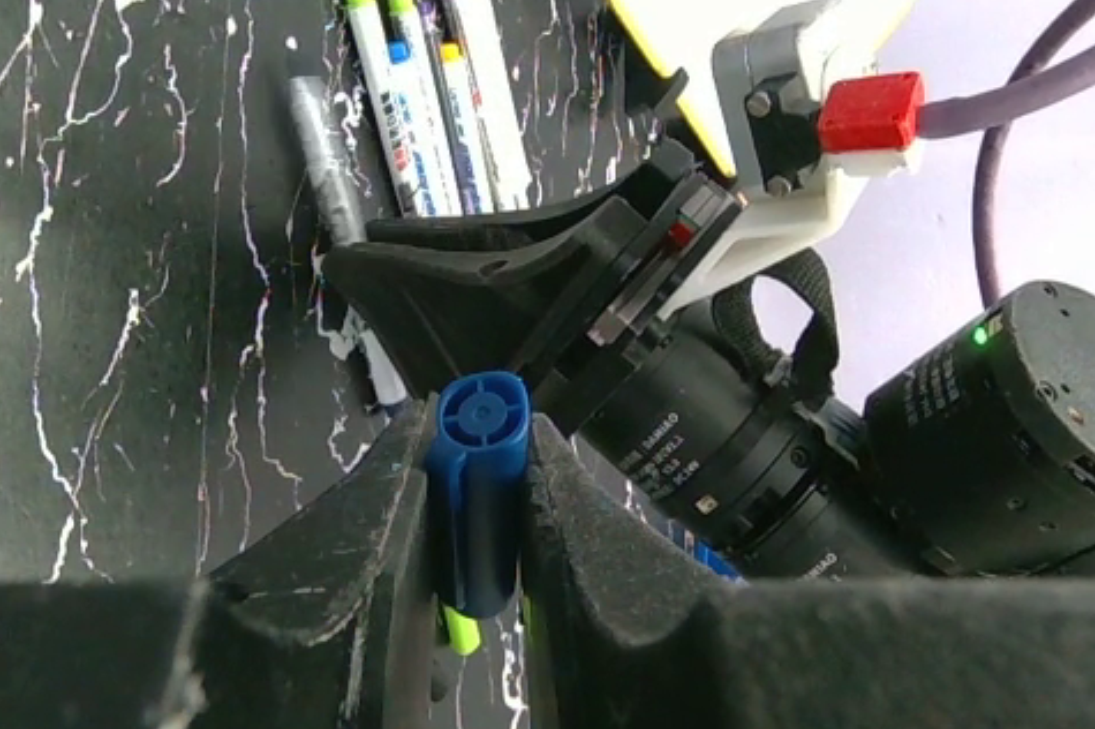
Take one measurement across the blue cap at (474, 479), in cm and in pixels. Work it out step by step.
Actual size ≈ 3.6 cm
Opposite edges: (461, 611), (485, 372)
Size in pixels = √((485 - 461)² + (611 - 372)²) = 240 px
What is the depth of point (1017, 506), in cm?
20.0
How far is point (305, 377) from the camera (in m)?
0.308
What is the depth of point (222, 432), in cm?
27.6
